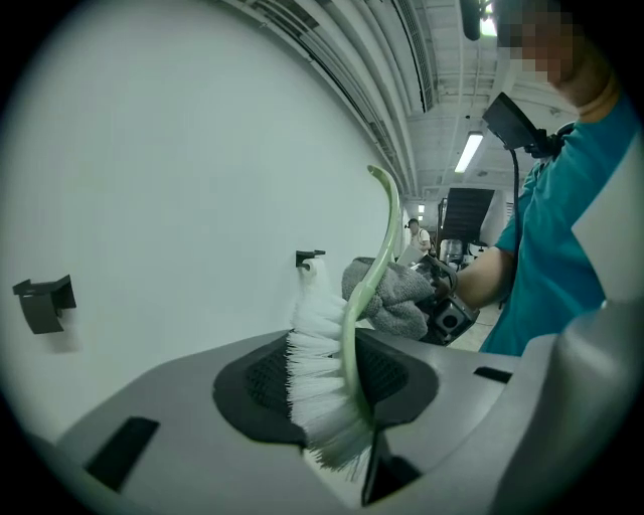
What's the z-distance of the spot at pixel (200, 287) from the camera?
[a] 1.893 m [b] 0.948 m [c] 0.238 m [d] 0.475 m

d

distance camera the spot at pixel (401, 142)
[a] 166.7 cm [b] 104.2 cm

a

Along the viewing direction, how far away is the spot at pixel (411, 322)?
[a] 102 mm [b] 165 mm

a

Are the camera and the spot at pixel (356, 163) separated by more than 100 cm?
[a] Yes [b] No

a

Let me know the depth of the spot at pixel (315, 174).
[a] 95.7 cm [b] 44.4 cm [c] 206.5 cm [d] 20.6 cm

a

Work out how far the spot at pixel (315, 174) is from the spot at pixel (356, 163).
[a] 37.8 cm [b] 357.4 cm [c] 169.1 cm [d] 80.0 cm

d

